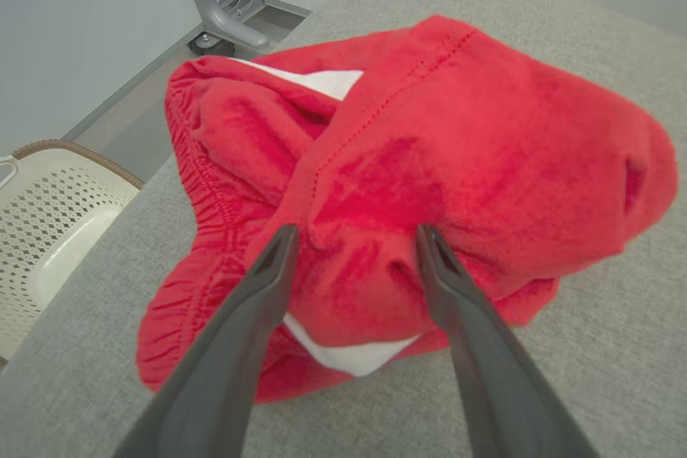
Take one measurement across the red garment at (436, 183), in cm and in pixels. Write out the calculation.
True size: about 16.8 cm
Edge pixels: (198, 225), (670, 142)
Size in the image = sqrt((670 - 198)^2 + (225 - 142)^2) = 479 px
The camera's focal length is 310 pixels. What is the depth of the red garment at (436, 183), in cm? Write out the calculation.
Distance = focal length * true size / size in the image = 310 * 16.8 / 479 = 10.9 cm
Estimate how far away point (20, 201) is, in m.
0.413
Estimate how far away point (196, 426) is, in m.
0.054
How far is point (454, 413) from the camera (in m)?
0.108
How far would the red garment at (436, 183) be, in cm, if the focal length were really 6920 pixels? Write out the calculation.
Distance = focal length * true size / size in the image = 6920 * 16.8 / 479 = 242.7 cm
